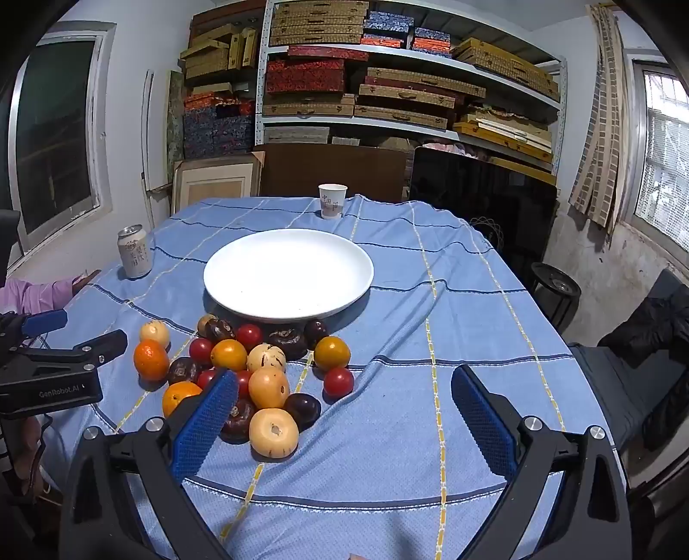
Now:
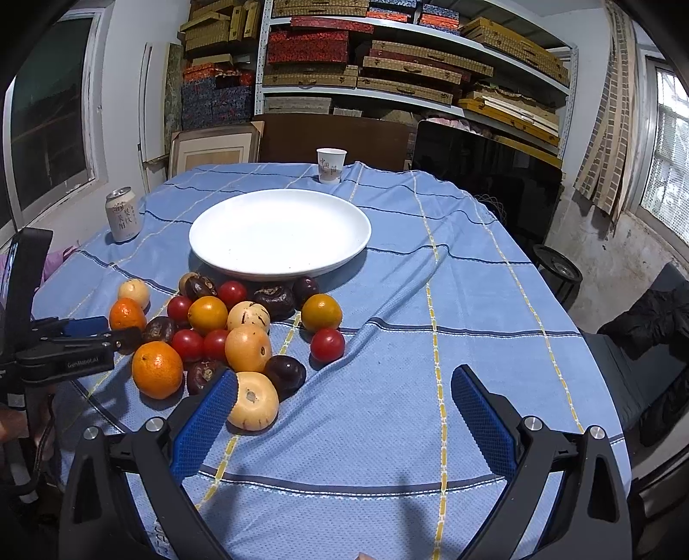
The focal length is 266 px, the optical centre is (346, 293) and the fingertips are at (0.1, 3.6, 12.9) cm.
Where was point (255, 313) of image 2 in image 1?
[272, 355]
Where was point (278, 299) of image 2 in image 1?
[292, 341]
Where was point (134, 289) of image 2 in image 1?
[156, 331]
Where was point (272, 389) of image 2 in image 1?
[293, 423]
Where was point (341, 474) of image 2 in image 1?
[354, 492]
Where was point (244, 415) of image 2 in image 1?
[270, 446]
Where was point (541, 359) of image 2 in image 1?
[533, 383]
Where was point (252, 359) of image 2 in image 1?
[274, 397]
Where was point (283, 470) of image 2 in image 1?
[305, 491]
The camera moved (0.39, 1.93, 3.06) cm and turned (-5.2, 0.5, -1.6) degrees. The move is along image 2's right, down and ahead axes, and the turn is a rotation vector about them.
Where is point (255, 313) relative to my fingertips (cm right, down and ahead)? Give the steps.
Match in image 1: (272, 355)
Lens distortion: too large to triangulate
Depth by eye ≈ 22.3 cm
Right of the camera ≈ -8.0 cm
Down from the camera ≈ 1.7 cm
From the fingertips = (right, down, depth) - fingertips = (-8.0, 1.7, 22.3) - (0.1, 3.6, 12.9) = (-8.1, -1.9, 9.4) cm
Between the fingers? no
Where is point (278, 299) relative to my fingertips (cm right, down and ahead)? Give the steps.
Match in image 1: (292, 341)
Lens distortion: too large to triangulate
Depth by eye ≈ 25.3 cm
Right of the camera = (x - centre x) · depth / focal length = (278 - 346) · 25.3 / 266 = -6.5 cm
Down from the camera = (y - centre y) · depth / focal length = (299 - 293) · 25.3 / 266 = 0.6 cm
From the fingertips = (right, down, depth) - fingertips = (-6.5, 0.6, 25.3) - (0.1, 3.6, 12.9) = (-6.6, -3.0, 12.4) cm
Between the fingers? no
